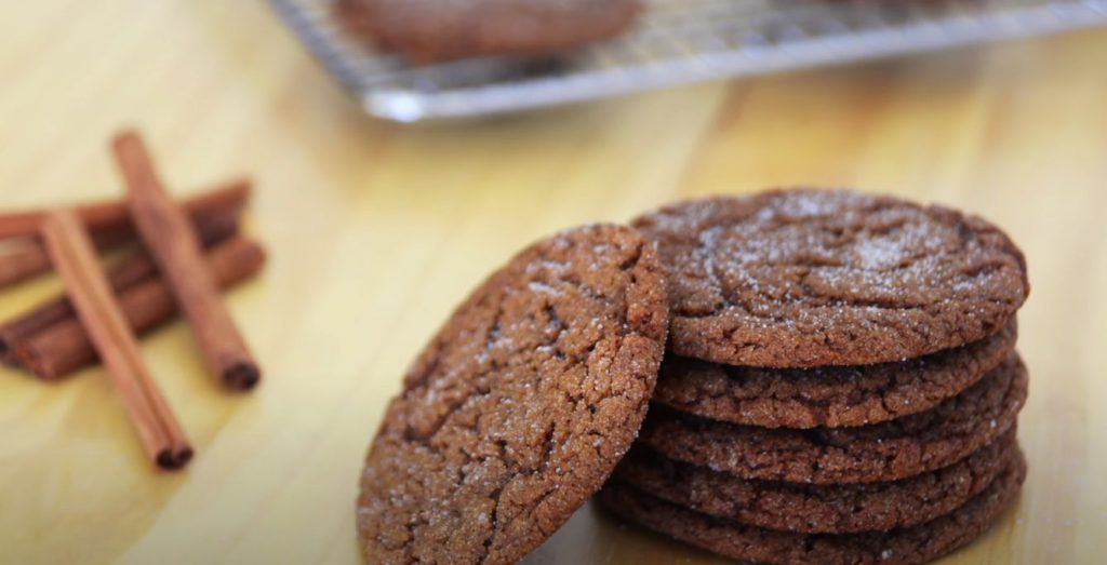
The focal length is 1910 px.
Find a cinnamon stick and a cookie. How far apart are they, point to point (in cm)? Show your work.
Cinnamon stick: pixel (112, 339), depth ≈ 42.6 cm
Cookie: pixel (821, 499), depth ≈ 34.4 cm
Gap across the image ≈ 14.9 cm
Depth gap = 42.6 - 34.4 = 8.2 cm
Total distance = √(gap across the image² + depth gap²) = √(14.9² + 8.2²) = 17.0 cm
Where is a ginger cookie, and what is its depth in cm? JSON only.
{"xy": [829, 279], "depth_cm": 35.3}
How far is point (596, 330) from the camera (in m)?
0.345
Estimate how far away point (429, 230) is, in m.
0.486
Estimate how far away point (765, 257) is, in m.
0.364
